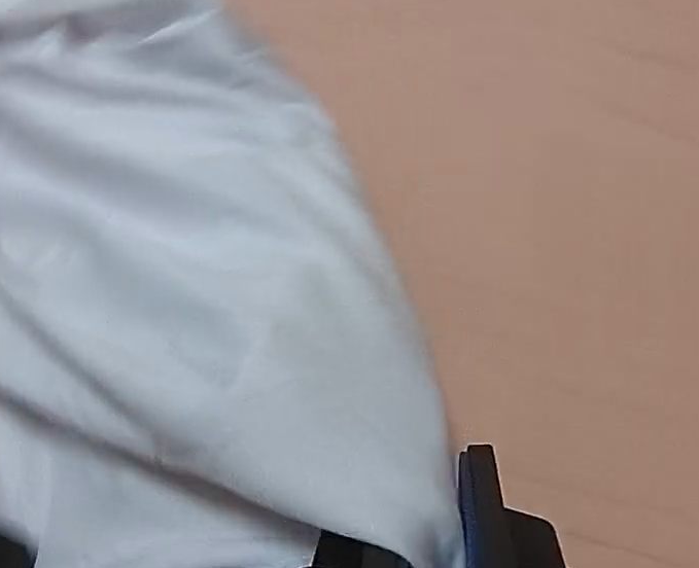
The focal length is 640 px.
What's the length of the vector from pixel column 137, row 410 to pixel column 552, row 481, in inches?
3.8
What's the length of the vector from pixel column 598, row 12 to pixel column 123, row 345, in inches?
9.1
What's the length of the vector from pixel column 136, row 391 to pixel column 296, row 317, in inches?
1.6
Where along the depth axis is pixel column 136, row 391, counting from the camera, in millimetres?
138
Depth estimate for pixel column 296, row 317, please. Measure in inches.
5.3
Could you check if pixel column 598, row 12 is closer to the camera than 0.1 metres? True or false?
false
